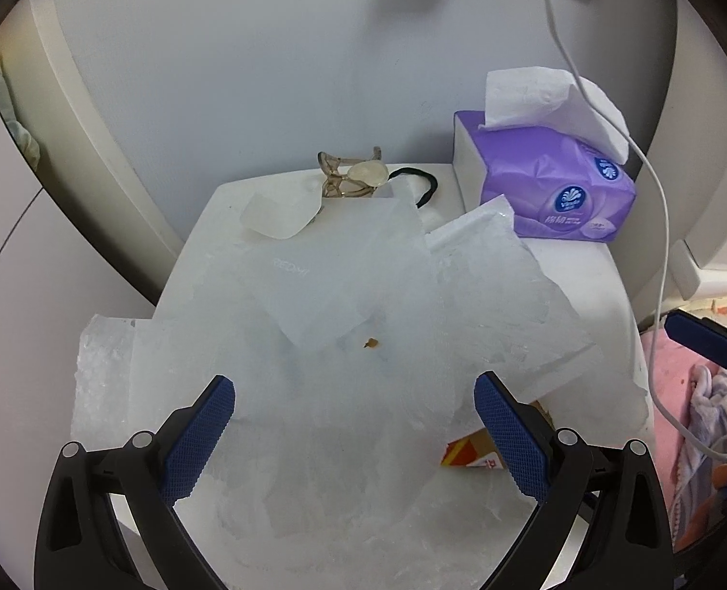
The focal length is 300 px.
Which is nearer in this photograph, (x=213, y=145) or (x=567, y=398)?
(x=567, y=398)

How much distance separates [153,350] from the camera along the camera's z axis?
18.0 centimetres

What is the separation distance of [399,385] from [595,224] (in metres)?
0.192

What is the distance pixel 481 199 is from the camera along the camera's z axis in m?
0.179

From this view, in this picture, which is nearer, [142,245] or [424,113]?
[424,113]

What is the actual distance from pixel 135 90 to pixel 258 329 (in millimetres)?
296

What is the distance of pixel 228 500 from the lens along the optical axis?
12.1 cm

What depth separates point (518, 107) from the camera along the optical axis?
0.147 m

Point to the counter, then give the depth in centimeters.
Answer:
(596, 280), 17.3 centimeters

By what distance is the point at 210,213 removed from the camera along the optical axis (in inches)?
10.27

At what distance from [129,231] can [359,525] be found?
16.63 inches

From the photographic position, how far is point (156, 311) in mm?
201

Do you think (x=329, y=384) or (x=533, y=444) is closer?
(x=533, y=444)

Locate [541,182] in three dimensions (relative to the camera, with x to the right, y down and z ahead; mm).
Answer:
(116, -73, 159)

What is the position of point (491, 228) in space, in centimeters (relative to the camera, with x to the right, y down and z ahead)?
(7.1, -3.7, 15.3)

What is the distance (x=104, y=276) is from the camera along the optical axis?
0.880ft

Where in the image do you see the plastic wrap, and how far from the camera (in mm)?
(355,346), 168 mm

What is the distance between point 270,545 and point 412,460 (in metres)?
0.087

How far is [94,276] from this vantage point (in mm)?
250
